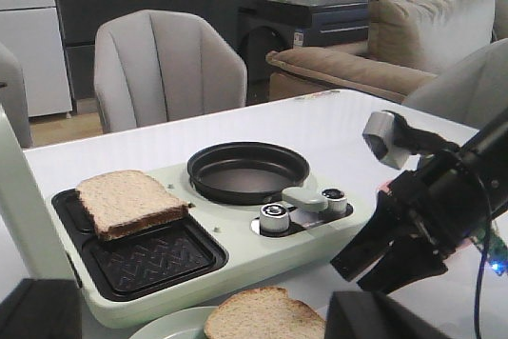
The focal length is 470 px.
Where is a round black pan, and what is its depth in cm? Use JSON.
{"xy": [243, 171], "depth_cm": 66.5}
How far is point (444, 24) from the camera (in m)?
1.985
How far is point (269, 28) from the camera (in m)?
2.313
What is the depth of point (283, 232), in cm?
51.2
